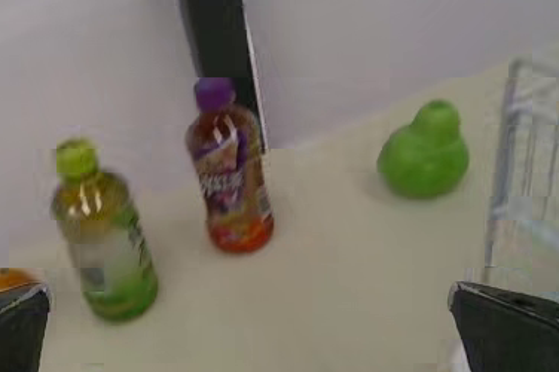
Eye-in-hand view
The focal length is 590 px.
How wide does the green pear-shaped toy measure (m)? 0.078 m
